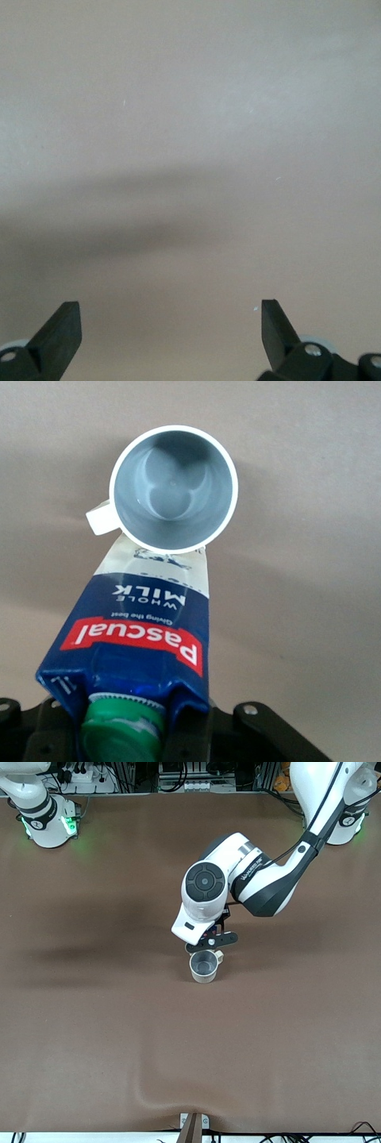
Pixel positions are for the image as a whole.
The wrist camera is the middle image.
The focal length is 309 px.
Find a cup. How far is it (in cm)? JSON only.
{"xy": [175, 489], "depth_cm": 26.1}
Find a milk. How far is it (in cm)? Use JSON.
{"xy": [133, 635], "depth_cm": 11.1}
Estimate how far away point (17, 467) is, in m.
0.288
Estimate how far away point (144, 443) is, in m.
0.222
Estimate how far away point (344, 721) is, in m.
0.358
